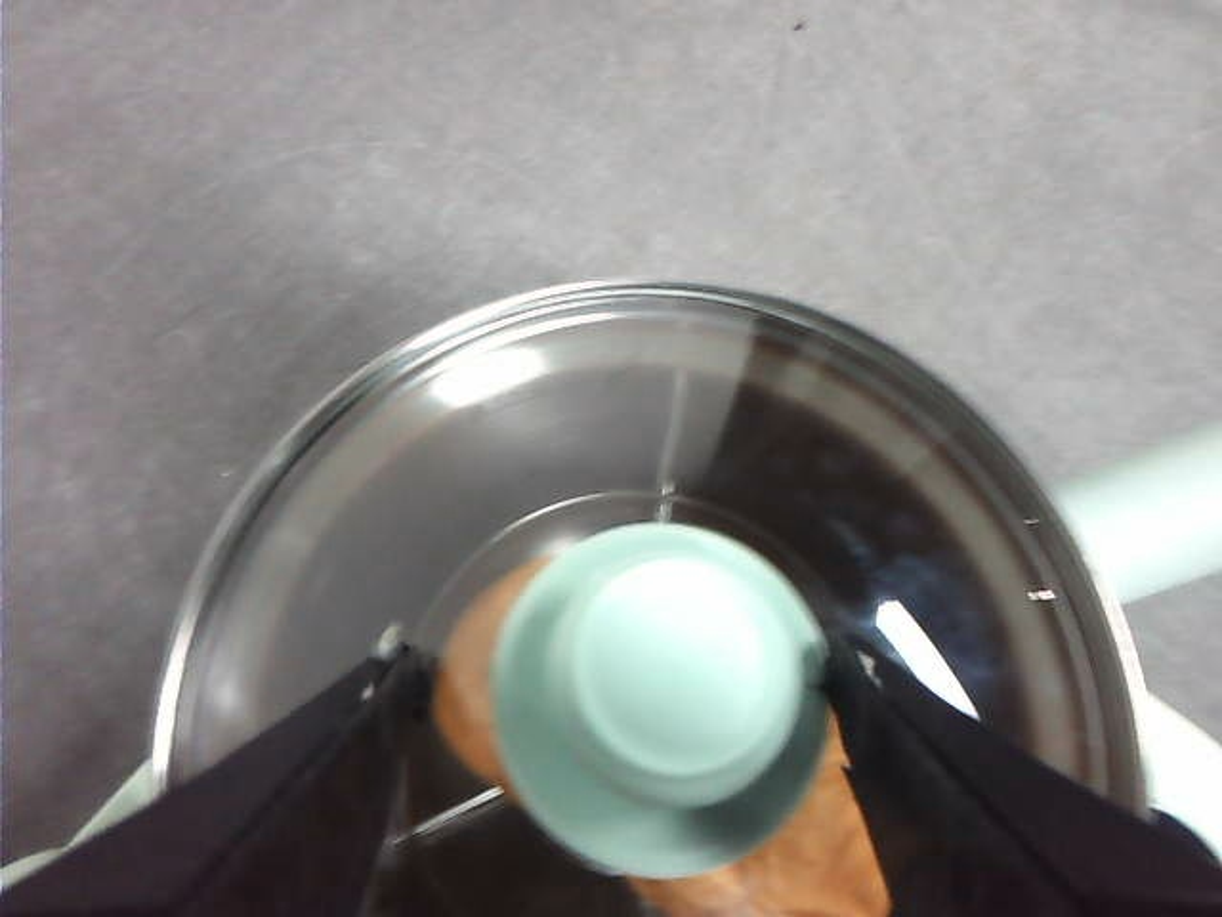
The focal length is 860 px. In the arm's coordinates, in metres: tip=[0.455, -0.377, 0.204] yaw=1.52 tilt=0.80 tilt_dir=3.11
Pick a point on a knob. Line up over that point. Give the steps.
Knob: at (659, 669)
Going straight down, the gripper lands at: (632, 667)
Gap right in the image ≈ 0.003 m
Gap up in the image ≈ -0.003 m
Image right, in the arm's axes = (cos(yaw), sin(yaw)) = (cos(1.52), sin(1.52)) = (0.051, 0.999)
Image up, in the arm's axes = (-sin(yaw), cos(yaw)) = (-0.999, 0.051)
Move = gap right * image right + gap up * image up = 0.003 * (0.051, 0.999) + (-0.003) * (-0.999, 0.051) = (0.003, 0.003) m
Target = tip + move = (0.455, -0.377) + (0.003, 0.003) = (0.458, -0.374) m
Length of the move = sqrt(0.003^2 + 0.003^2) = 0.004 m
Lined up to begin with (within 0.02 m)? 0.004 < 0.02, so yes
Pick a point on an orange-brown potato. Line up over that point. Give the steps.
Orange-brown potato: at (468, 660)
Going straight down, the gripper lands at: (632, 667)
Gap right in the image ≈ -0.033 m
Gap up in the image ≈ 0.011 m
Image right, in the arm's axes = (cos(yaw), sin(yaw)) = (cos(1.52), sin(1.52)) = (0.051, 0.999)
Image up, in the arm's axes = (-sin(yaw), cos(yaw)) = (-0.999, 0.051)
Move = gap right * image right + gap up * image up = -0.033 * (0.051, 0.999) + 0.011 * (-0.999, 0.051) = (-0.013, -0.032) m
Target = tip + move = (0.455, -0.377) + (-0.013, -0.032) = (0.442, -0.409) m
Length of the move = sqrt((-0.013)^2 + (-0.032)^2) = 0.035 m
Lined up to begin with (within 0.02 m)? 0.035 >= 0.02, so no
